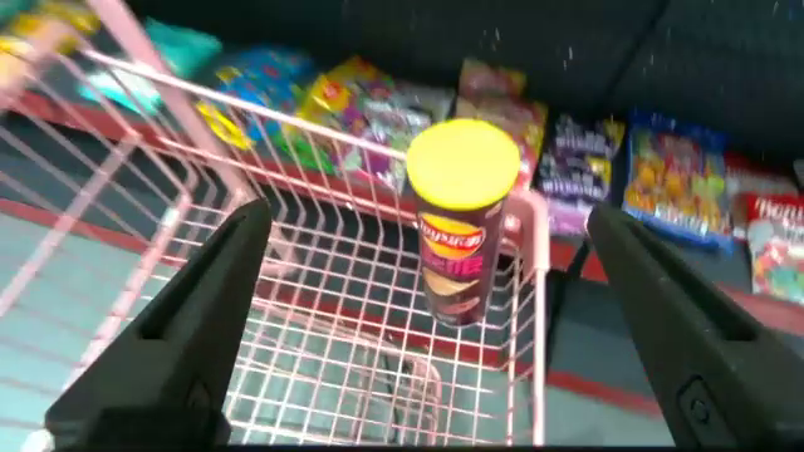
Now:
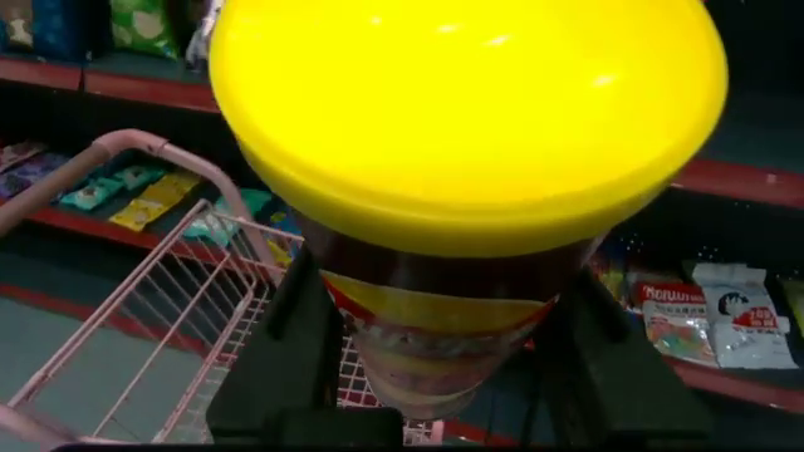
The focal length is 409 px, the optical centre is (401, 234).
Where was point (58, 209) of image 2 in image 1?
out of view
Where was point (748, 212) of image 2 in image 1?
out of view
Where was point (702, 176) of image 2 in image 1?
out of view
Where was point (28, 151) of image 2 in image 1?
out of view
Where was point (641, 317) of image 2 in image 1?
[745, 242]
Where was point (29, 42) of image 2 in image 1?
out of view
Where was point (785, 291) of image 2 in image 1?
out of view
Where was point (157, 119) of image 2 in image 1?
out of view
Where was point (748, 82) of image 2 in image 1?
out of view
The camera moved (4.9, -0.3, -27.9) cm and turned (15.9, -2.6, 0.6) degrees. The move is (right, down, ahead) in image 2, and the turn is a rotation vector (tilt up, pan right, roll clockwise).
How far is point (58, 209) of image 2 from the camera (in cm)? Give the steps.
Match in image 1: out of view, so can't triangulate
Depth ~ 114.4 cm
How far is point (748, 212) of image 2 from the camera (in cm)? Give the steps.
Match in image 1: out of view, so can't triangulate
Depth ~ 85.8 cm
